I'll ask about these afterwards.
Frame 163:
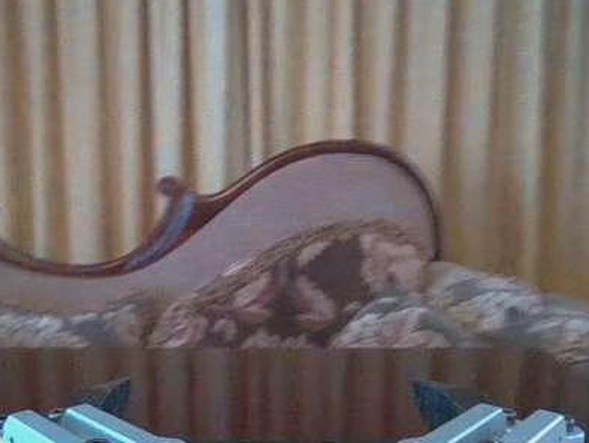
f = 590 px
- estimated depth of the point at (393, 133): 2.4 m
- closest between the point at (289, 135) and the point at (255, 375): the point at (255, 375)
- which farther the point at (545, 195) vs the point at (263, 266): the point at (545, 195)
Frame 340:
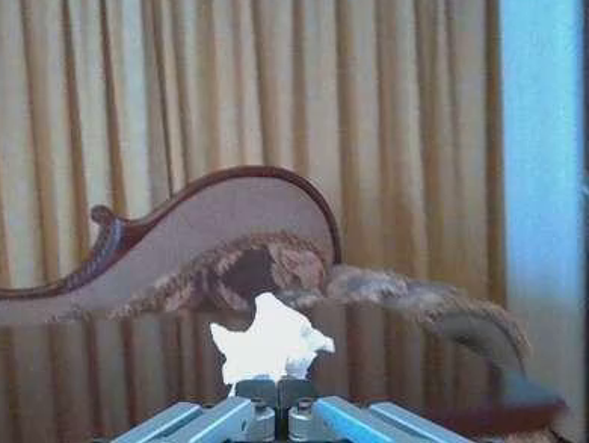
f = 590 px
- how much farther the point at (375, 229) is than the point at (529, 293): 0.5 m
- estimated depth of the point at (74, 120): 2.4 m
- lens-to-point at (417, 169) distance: 2.7 m
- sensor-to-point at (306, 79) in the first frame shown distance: 2.3 m
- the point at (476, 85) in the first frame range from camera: 2.4 m
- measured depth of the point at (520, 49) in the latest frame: 2.2 m
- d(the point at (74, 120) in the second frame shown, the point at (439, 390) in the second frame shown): 2.3 m
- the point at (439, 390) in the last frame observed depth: 0.5 m
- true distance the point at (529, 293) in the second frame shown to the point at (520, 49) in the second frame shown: 0.9 m
